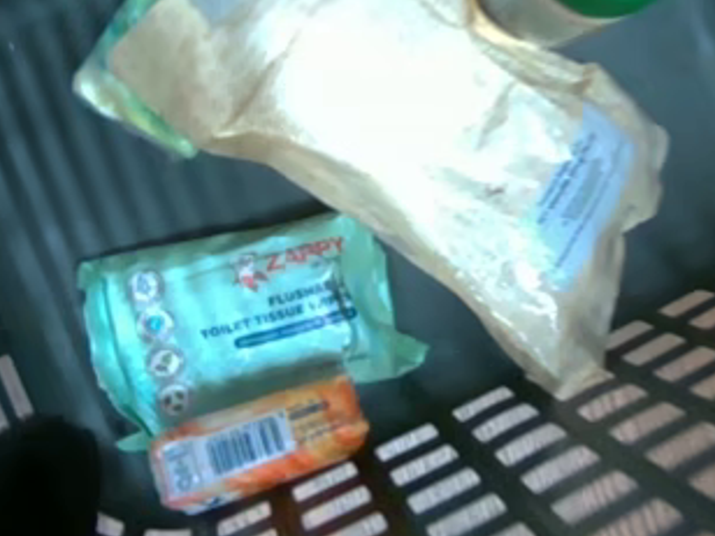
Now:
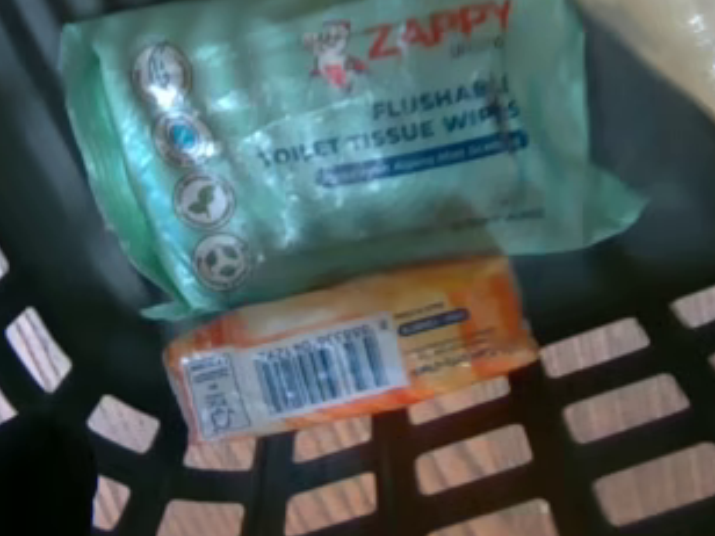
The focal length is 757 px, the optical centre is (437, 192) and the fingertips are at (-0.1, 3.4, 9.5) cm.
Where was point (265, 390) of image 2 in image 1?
[212, 461]
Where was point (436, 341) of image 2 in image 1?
[311, 421]
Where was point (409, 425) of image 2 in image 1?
[295, 502]
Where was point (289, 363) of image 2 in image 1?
[226, 442]
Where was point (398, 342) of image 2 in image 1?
[289, 423]
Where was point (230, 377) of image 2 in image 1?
[191, 455]
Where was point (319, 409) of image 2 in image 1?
[244, 470]
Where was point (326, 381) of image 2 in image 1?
[248, 452]
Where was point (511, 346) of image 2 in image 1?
[354, 420]
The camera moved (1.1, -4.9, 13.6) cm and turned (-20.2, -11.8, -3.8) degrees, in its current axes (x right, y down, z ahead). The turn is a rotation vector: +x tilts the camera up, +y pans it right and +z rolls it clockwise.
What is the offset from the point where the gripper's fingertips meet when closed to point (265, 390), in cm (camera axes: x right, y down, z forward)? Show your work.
Match in image 1: (212, 461)
Lens distortion: small
With the camera's turn undone = (212, 461) rotated by (20.2, 11.8, 3.8) degrees = (376, 169)
Shift in y = 169 − 390 = -221 px
Pixels from centre = 169 − 192 = -23 px
Depth = (focal length × move down − pixels from centre × move ahead) ÷ shift = (757 × (-4.9) − (-23) × 13.6) ÷ (-221) = (-3709.3 − (-312.8)) ÷ (-221) = -3396.5 ÷ (-221) = 15.4 cm
Right of the camera = (x − centre x) × depth ÷ focal length = (265 − 437) × 15.4 ÷ 757 = -3.5 cm
Down from the camera = (y − centre y) × depth ÷ focal length = (390 − 192) × 15.4 ÷ 757 = 4.0 cm
Offset = (right, down, depth) − fingertips = (-3.5, 4.0, 15.4) − (-0.1, 3.4, 9.5) = (-3.4, 0.6, 5.9) cm
Would closing now pinch that exact spot? no
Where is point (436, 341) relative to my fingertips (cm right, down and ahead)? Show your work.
Match in image 1: (311, 421)
Lens distortion: small
With the camera's turn undone = (311, 421) rotated by (20.2, 11.8, 3.8) degrees = (466, 142)
Shift in y = 142 − 341 = -199 px
Pixels from centre = 142 − 192 = -50 px
Depth = (focal length × move down − pixels from centre × move ahead) ÷ shift = (757 × (-4.9) − (-50) × 13.6) ÷ (-199) = (-3709.3 − (-680)) ÷ (-199) = -3029.3 ÷ (-199) = 15.2 cm
Right of the camera = (x − centre x) × depth ÷ focal length = (436 − 437) × 15.2 ÷ 757 = 0.0 cm
Down from the camera = (y − centre y) × depth ÷ focal length = (341 − 192) × 15.2 ÷ 757 = 3.0 cm
Offset = (right, down, depth) − fingertips = (0.0, 3.0, 15.2) − (-0.1, 3.4, 9.5) = (0.1, -0.4, 5.7) cm
Would closing now pinch that exact spot? no
